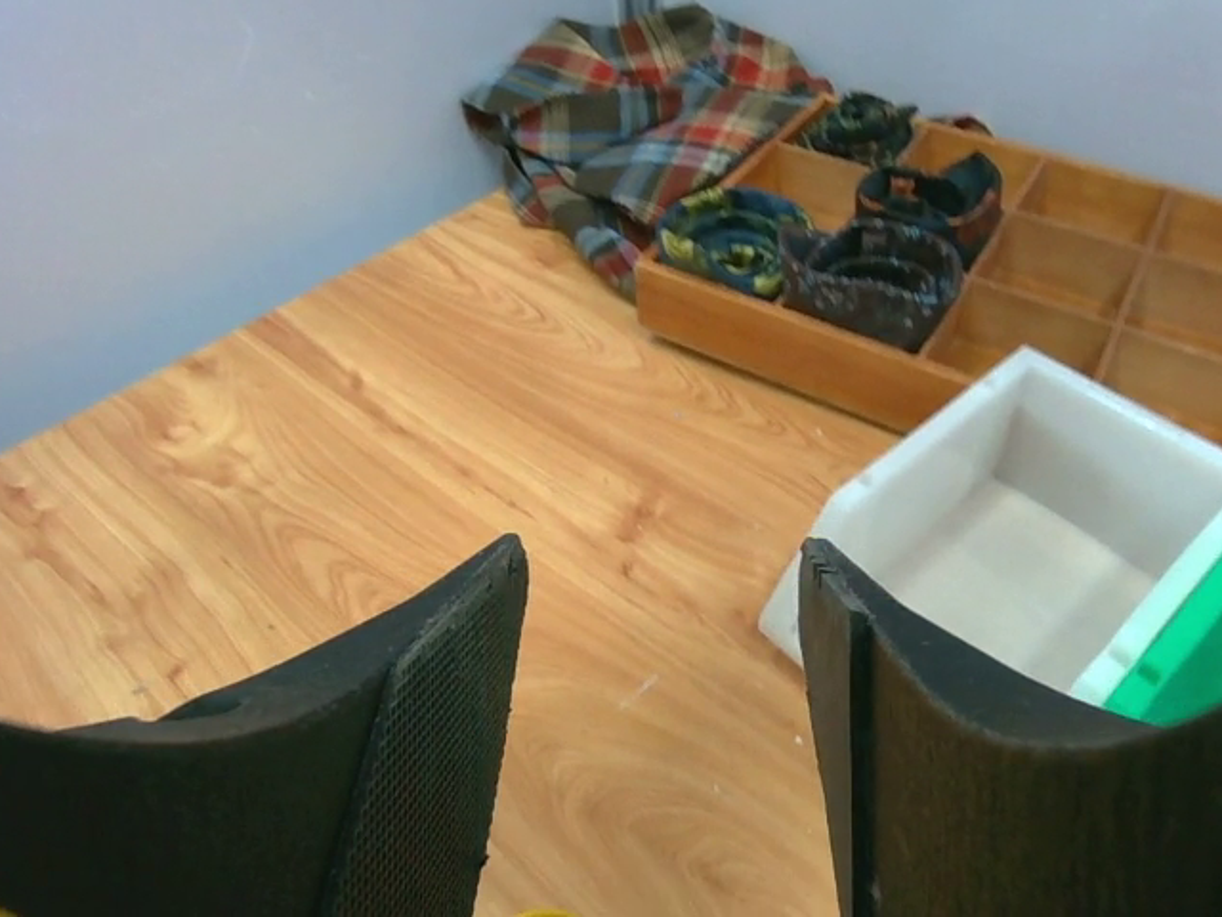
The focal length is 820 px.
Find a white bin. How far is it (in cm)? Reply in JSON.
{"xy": [1045, 516], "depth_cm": 41.8}
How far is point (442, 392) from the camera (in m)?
0.497
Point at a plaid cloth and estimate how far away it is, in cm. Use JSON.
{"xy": [629, 109], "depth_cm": 61.7}
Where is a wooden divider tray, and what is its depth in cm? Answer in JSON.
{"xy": [1140, 276], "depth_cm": 49.6}
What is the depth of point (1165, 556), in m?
0.378
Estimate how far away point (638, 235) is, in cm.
58.4
